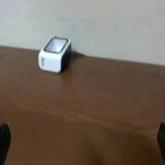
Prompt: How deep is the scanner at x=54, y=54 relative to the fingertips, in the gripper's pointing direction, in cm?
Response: ~42.5cm

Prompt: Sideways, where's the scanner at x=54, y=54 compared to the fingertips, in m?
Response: left: 0.094m

